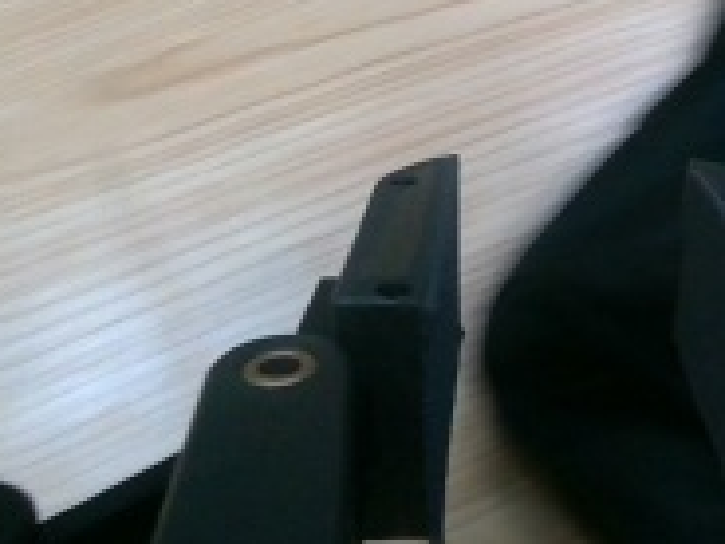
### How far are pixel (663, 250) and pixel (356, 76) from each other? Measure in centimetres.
6.4

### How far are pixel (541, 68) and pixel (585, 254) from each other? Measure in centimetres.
4.4

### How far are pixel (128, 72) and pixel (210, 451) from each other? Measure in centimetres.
10.9

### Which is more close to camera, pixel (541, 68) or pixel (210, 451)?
pixel (210, 451)

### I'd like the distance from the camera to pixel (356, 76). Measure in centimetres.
15.2

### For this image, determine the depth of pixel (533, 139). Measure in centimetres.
14.2

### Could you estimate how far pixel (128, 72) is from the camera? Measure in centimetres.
15.7

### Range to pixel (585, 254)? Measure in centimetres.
12.0

